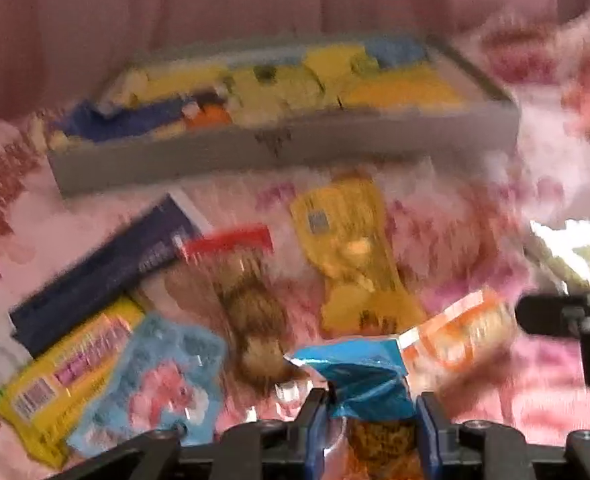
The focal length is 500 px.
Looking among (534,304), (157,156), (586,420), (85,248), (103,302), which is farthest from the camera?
(157,156)

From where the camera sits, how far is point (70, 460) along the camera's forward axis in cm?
21.2

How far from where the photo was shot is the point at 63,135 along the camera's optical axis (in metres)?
0.350

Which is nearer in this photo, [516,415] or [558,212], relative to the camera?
[516,415]

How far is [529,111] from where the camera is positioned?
41.8 cm

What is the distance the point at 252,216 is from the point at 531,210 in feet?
0.678

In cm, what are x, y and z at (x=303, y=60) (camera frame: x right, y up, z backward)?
(0.5, 19.7, -52.4)

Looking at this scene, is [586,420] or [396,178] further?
[396,178]

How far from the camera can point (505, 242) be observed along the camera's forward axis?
0.326 m

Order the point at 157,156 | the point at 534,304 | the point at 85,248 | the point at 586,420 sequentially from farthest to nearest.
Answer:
the point at 157,156 > the point at 85,248 > the point at 586,420 > the point at 534,304

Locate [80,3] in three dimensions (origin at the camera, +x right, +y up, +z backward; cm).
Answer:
(-28.7, 30.7, -55.4)

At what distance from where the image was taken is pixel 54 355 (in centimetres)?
24.5

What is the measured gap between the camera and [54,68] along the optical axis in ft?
1.924

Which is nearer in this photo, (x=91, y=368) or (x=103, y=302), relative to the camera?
(x=91, y=368)

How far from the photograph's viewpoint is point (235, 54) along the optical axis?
21.06 inches

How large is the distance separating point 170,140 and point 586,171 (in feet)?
1.072

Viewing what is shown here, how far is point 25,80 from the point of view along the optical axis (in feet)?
1.839

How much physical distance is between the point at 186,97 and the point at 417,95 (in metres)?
0.226

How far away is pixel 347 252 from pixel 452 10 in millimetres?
418

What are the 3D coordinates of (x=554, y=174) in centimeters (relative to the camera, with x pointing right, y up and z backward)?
(20.6, 5.6, -35.8)

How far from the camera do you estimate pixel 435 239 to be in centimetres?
32.0

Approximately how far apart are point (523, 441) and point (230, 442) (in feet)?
0.193

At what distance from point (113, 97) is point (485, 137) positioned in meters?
0.352
